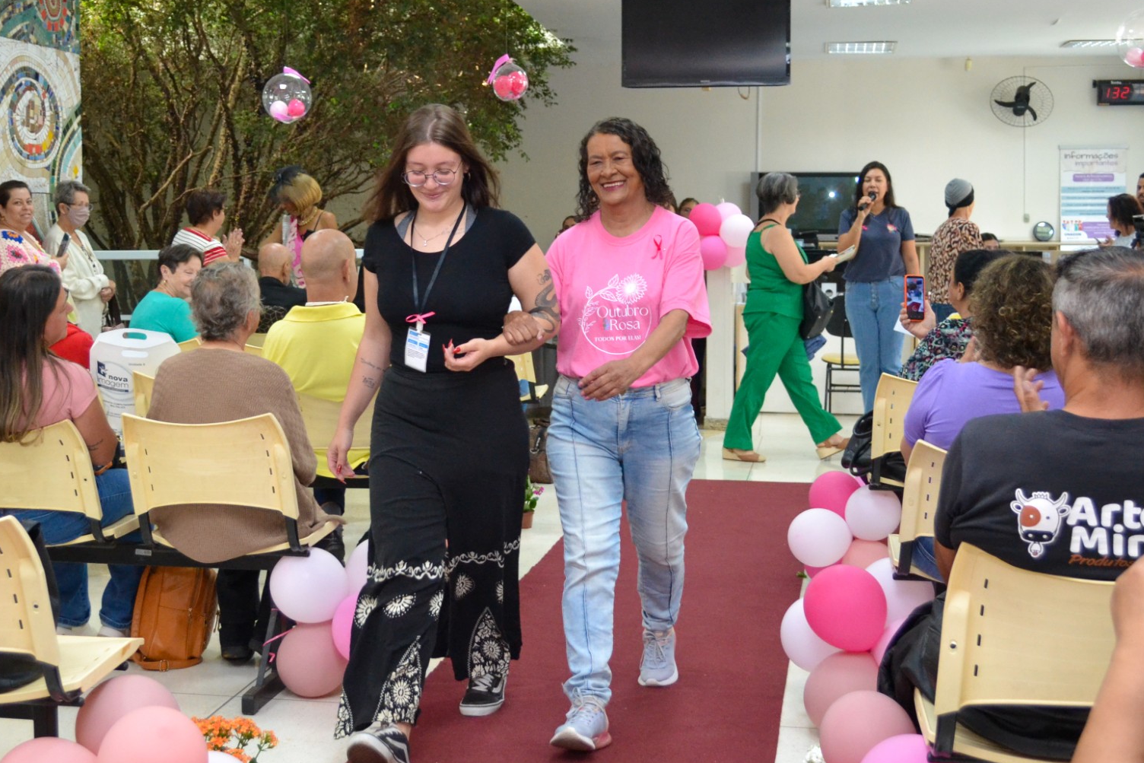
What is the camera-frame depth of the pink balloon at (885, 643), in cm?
304.9
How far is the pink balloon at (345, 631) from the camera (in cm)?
340.6
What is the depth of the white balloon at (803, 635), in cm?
324.4
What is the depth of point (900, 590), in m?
3.12
